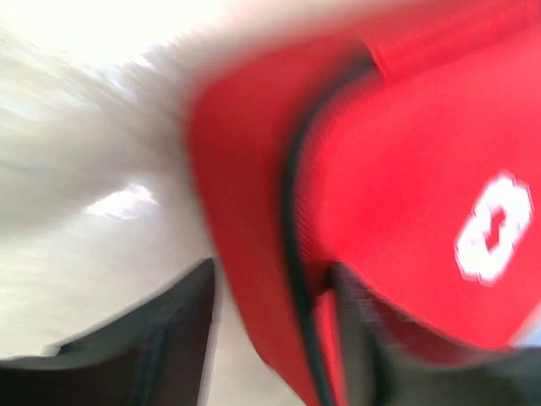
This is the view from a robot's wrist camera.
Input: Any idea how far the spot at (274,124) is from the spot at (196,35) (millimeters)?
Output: 83 millimetres
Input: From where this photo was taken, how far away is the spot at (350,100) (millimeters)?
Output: 125 millimetres
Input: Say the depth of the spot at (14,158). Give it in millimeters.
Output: 158 millimetres
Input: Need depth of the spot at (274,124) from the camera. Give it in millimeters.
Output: 124 millimetres
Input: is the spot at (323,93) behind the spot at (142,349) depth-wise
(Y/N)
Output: Y
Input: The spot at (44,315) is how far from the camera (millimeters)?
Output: 183 millimetres
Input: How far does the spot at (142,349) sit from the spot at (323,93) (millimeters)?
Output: 89 millimetres
